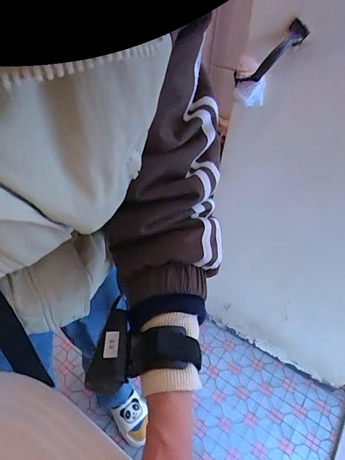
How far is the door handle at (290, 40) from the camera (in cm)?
61.1
